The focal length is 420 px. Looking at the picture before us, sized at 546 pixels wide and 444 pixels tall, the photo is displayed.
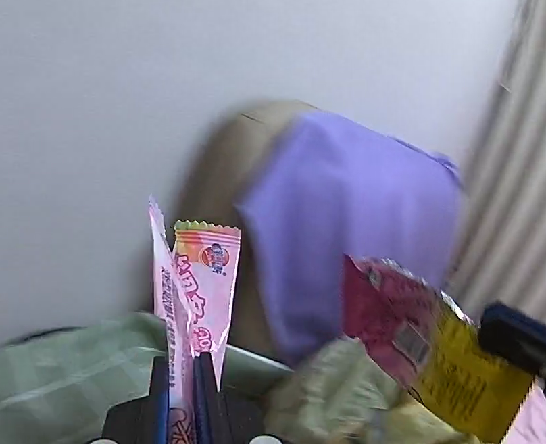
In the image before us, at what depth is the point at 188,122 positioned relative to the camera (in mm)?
359

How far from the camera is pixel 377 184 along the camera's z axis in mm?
508

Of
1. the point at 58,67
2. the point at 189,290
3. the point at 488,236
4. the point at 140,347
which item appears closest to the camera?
the point at 189,290

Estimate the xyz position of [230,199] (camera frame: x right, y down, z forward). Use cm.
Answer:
(-3.9, -2.1, 38.4)

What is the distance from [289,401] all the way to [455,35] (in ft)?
2.97

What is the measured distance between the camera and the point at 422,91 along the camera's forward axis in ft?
2.77

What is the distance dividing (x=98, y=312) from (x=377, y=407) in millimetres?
283

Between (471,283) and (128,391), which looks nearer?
(128,391)

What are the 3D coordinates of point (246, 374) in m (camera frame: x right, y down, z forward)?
(-0.024, 0.162, 0.425)

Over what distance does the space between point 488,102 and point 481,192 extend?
0.44 metres

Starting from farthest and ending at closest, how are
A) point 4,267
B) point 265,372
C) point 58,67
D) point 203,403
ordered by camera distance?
point 265,372
point 4,267
point 58,67
point 203,403

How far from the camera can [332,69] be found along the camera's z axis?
50.6 cm

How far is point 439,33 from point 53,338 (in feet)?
2.87

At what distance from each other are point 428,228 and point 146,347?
2.084 ft

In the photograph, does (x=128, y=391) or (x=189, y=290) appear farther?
(x=128, y=391)

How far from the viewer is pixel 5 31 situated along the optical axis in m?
0.19

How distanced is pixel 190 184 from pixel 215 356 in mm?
298

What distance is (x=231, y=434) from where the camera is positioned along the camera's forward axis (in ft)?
0.26

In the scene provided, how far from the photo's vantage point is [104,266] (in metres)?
0.36

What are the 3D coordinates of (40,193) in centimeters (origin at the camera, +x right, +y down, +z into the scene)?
(-16.8, -2.5, 27.0)

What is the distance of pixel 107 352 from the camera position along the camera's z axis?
0.33 meters

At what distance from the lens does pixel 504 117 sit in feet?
5.85
